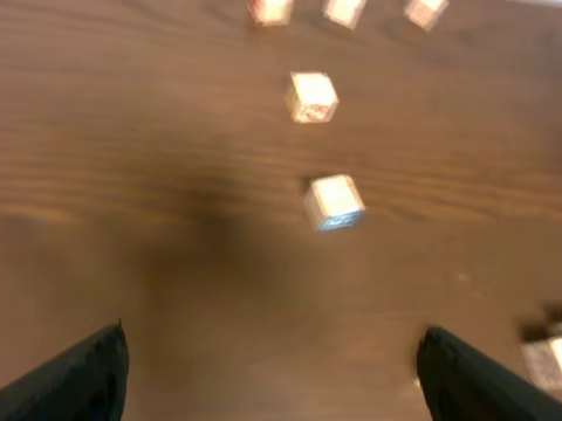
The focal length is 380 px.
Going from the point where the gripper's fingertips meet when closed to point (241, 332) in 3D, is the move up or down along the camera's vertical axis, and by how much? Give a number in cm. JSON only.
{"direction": "down", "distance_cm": 5.1}

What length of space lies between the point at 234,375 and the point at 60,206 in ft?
0.565

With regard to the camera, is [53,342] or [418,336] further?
[418,336]

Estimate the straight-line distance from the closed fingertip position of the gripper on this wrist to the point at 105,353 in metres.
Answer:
0.038

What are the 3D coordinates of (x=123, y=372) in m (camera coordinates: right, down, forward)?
(-0.039, 0.040, 0.093)

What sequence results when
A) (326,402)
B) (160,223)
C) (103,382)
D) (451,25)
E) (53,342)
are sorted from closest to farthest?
1. (103,382)
2. (53,342)
3. (326,402)
4. (160,223)
5. (451,25)

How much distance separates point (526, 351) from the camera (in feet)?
0.990

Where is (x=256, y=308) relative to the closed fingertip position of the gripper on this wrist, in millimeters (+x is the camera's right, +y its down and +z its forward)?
(-15, 36, 177)

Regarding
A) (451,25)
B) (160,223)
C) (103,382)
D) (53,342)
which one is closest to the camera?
(103,382)

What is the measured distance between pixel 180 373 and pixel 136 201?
12.8cm

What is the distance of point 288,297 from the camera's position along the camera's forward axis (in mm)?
281

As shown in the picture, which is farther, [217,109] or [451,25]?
[451,25]

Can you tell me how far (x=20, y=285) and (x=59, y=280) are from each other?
2.3cm

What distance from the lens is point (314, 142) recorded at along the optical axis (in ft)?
1.145

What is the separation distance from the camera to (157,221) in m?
0.283

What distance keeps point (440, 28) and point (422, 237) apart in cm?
30.1

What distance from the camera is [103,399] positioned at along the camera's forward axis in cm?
8.3

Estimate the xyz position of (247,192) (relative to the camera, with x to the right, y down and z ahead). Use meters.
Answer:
(-0.027, -0.015, 0.311)

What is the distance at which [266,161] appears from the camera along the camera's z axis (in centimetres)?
32.7

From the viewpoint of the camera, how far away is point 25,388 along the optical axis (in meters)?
0.061

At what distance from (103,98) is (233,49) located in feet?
0.445

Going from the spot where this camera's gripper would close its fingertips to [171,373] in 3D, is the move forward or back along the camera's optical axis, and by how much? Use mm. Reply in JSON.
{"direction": "forward", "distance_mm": 146}

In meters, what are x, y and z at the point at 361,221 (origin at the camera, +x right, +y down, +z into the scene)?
(0.068, 0.009, 0.323)

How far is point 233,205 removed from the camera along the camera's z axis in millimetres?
303

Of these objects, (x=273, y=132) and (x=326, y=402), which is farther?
(x=273, y=132)

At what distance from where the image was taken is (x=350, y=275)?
0.300m

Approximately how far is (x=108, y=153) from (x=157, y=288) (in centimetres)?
11.6
